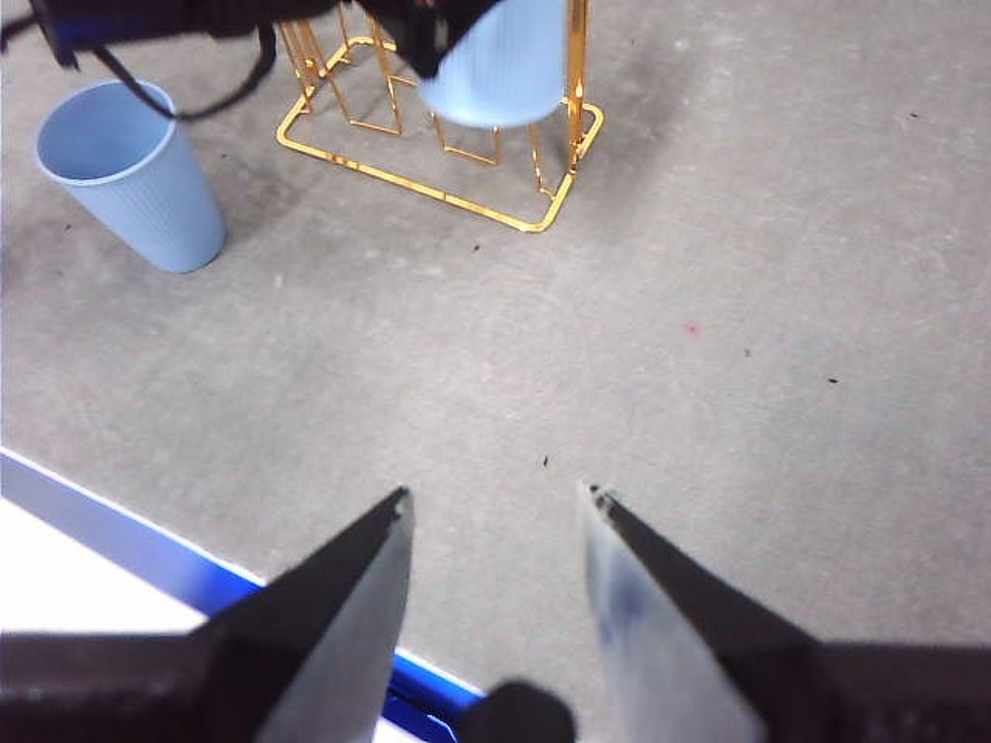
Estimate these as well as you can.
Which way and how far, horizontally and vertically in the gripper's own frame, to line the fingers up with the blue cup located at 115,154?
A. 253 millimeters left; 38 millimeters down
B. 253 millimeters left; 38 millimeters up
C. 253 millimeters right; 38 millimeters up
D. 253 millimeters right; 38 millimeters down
B
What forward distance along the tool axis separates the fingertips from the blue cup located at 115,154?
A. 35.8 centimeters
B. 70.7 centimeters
A
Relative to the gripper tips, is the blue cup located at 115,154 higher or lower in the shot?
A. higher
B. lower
A
